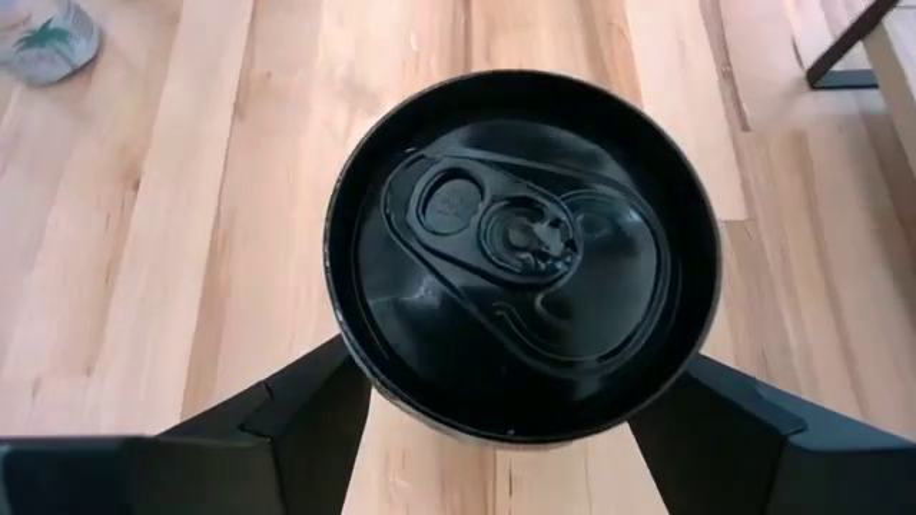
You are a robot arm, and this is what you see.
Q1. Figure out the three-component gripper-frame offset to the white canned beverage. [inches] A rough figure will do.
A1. 9 inches left, then 3 inches up, then 7 inches forward

